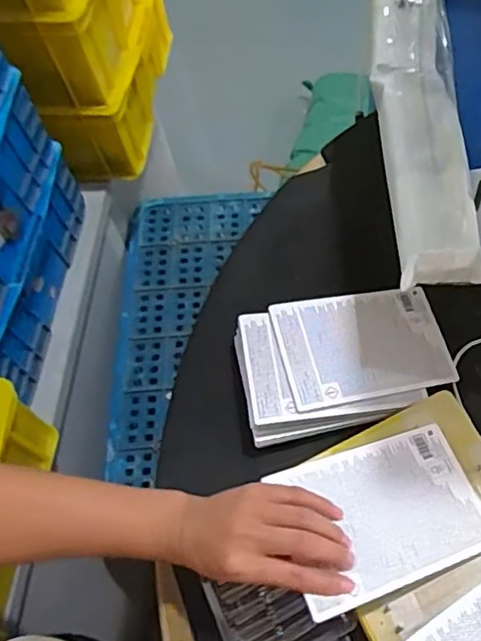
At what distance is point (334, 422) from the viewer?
541 millimetres

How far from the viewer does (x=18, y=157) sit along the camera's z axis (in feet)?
2.65

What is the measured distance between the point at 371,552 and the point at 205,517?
0.422 feet

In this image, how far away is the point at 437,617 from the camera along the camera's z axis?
1.407ft

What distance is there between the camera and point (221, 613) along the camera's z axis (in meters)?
0.50

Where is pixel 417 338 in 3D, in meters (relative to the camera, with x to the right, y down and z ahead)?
(0.184, 0.019, 0.576)

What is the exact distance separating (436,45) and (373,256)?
21.3 cm

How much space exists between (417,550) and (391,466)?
7.2cm

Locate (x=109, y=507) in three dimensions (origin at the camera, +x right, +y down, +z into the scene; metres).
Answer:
(-0.088, 0.136, 0.448)

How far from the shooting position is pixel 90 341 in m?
1.00

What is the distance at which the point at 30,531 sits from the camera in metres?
0.43

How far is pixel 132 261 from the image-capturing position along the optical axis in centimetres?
111.2

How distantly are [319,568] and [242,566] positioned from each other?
55 mm

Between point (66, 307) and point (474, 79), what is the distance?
2.165 feet

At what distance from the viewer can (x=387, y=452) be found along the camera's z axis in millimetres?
491

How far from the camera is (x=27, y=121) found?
2.727 feet

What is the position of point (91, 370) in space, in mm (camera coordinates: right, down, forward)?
(-220, 84, 999)
